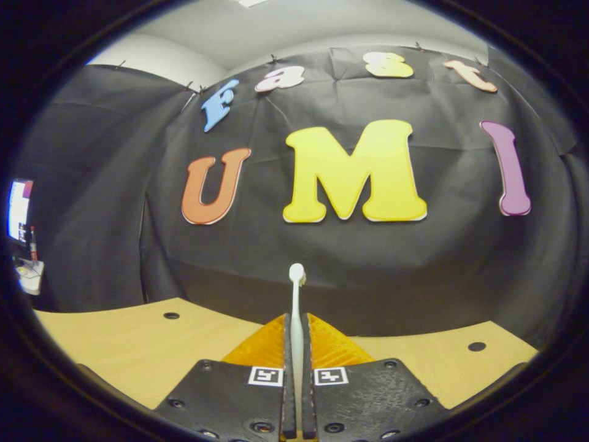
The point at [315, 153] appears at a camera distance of 50.9 cm.
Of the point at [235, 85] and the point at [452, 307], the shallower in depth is the point at [452, 307].
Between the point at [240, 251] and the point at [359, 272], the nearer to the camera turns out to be the point at [359, 272].
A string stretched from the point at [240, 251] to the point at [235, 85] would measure 96.2 cm.
